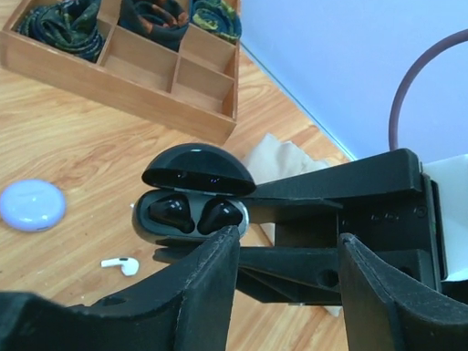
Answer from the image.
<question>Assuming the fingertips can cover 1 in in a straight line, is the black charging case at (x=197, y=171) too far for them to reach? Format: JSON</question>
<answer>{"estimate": true}</answer>
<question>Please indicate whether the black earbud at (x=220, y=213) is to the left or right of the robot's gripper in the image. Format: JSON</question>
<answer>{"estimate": "left"}</answer>
